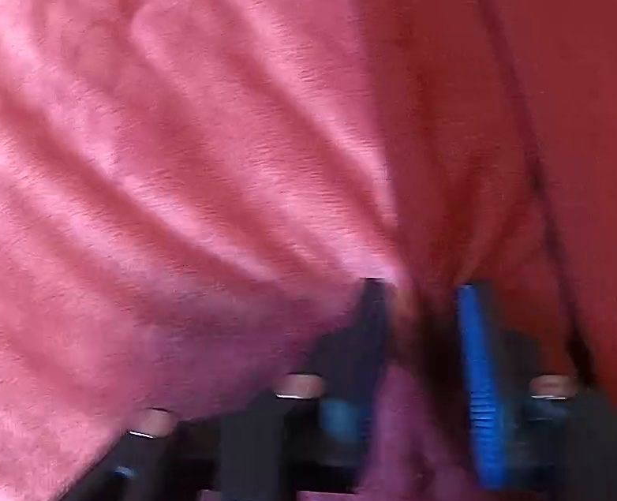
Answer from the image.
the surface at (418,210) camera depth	13 cm
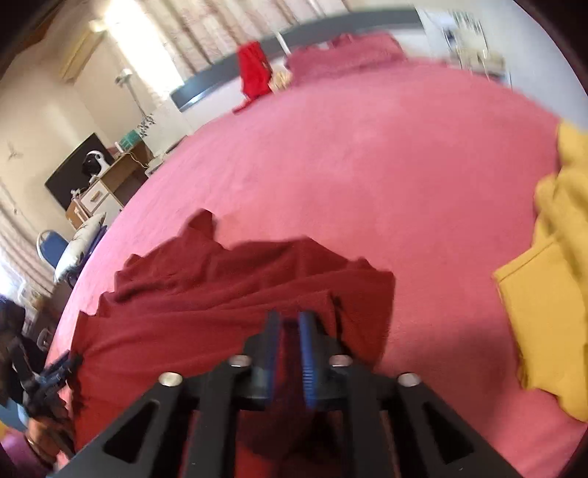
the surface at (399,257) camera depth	14 cm
